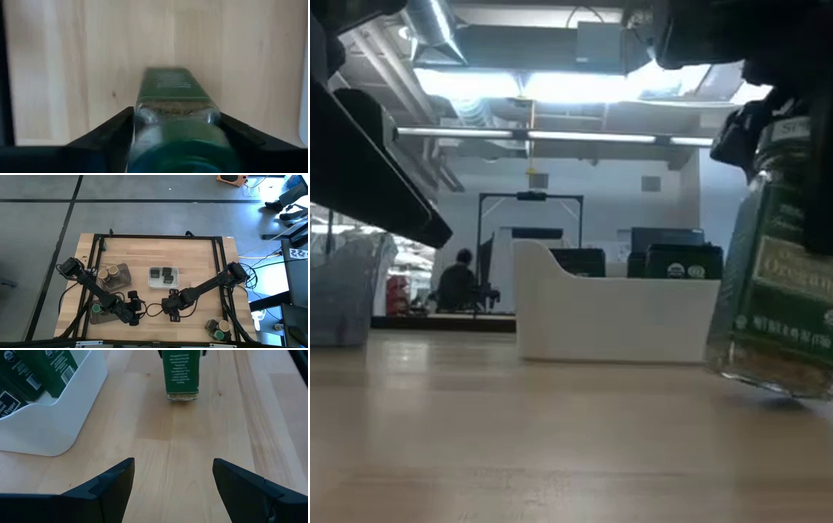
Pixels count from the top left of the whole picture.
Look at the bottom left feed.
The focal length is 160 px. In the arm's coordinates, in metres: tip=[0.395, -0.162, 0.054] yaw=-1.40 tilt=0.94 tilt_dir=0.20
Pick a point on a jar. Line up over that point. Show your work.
Jar: pixel (180, 374)
Spot straight below the gripper: (167, 490)
Error right in the image ≈ 0.019 m
Error up in the image ≈ 0.118 m
Image right, in the arm's axes = (cos(yaw), sin(yaw)) = (cos(-1.40), sin(-1.40)) = (0.170, -0.985)
Image up, in the arm's axes = (-sin(yaw), cos(yaw)) = (0.985, 0.170)
Move = error right · image right + error up · image up = 0.019 · (0.170, -0.985) + 0.118 · (0.985, 0.170) = (0.119, 0.001) m
New position = tip + move = (0.395, -0.162) + (0.119, 0.001) = (0.514, -0.161) m
Distance to move = √(0.119² + 0.001²) = 0.119 m
Already lined up (within 0.02 m)? 0.119 ≥ 0.02, so no
